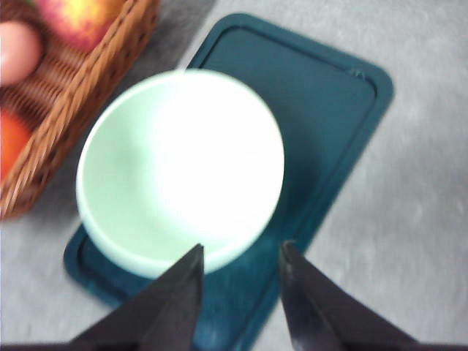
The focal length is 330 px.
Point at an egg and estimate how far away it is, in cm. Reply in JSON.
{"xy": [22, 45], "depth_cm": 28.4}
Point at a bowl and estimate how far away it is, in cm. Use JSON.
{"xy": [180, 166], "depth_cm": 26.2}
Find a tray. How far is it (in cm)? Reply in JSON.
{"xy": [327, 98], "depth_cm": 26.5}
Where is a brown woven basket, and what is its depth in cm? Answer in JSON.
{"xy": [46, 91], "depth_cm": 30.6}
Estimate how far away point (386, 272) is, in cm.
23.2
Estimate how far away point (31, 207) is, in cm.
28.4
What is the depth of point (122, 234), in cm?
21.8
